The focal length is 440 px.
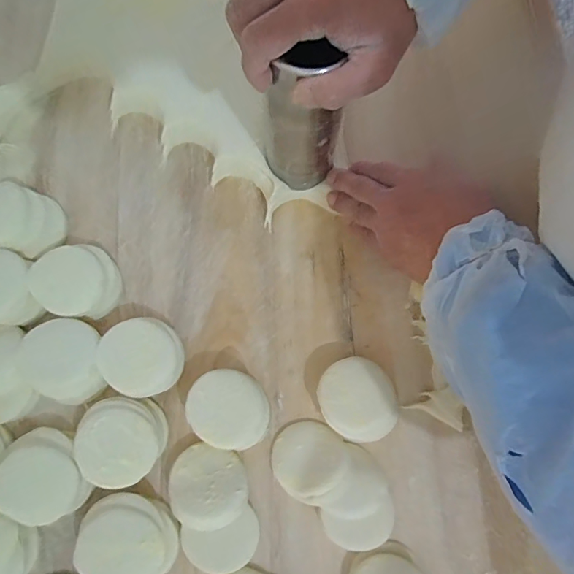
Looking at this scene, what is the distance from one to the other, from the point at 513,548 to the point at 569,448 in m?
0.21

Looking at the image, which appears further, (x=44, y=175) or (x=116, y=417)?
(x=44, y=175)

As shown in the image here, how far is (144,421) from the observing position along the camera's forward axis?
0.33 meters

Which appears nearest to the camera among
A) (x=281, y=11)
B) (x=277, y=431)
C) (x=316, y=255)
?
(x=281, y=11)

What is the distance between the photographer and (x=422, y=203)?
325mm

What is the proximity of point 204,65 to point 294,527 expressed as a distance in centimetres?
42.4

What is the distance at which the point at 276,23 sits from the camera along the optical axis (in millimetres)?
256

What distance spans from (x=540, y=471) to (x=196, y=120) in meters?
0.38

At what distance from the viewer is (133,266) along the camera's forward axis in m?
0.40

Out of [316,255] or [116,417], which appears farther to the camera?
[316,255]

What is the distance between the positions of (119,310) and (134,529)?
0.582ft

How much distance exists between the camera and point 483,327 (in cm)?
23.8

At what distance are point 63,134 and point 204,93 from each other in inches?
5.66

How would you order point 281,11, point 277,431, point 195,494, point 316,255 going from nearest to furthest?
point 281,11, point 195,494, point 277,431, point 316,255

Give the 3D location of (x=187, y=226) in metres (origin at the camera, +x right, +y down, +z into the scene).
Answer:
(-0.094, -0.056, 0.420)

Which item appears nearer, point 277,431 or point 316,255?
point 277,431

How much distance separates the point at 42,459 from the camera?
0.32 metres

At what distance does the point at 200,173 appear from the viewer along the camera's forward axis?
43.8 cm

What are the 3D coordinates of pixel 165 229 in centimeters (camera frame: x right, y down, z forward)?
(-11.4, -5.3, 41.8)

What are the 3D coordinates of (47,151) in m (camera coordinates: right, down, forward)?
(-0.228, -0.128, 0.431)

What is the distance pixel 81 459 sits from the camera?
31.1 cm

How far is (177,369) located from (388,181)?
22.4 cm

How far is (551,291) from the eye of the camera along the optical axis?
226mm
